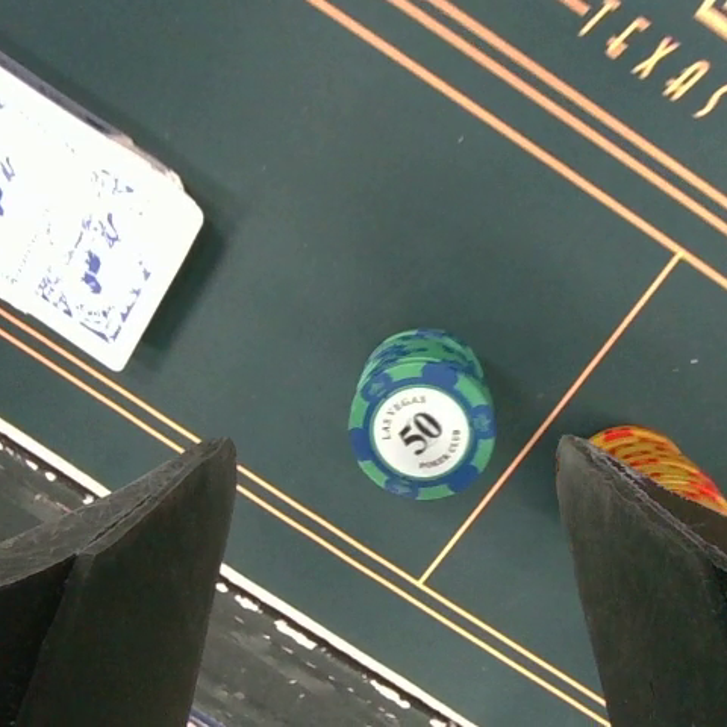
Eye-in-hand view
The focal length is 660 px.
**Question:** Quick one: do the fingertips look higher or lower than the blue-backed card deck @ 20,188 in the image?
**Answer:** Lower

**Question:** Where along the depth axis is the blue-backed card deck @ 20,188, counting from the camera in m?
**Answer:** Roughly 0.210 metres

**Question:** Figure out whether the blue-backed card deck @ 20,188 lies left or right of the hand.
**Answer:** Left

